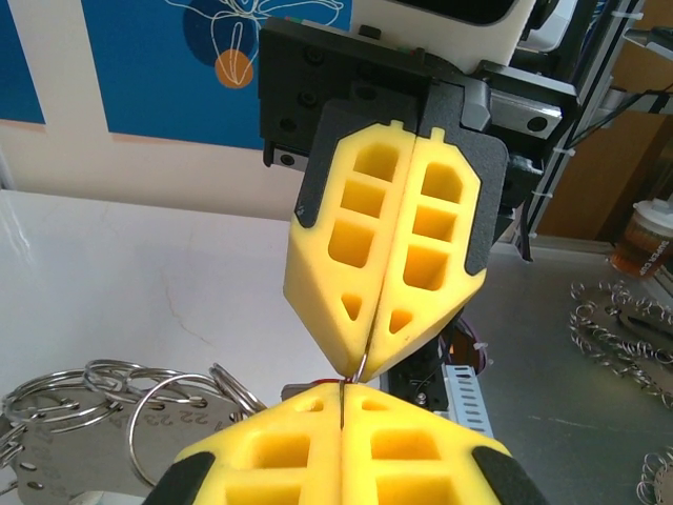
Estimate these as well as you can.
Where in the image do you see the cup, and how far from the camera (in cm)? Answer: column 643, row 237, 73.8 centimeters
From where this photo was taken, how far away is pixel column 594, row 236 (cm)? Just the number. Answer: 107.8
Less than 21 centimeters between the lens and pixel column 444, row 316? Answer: yes
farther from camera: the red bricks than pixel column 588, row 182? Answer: not visible
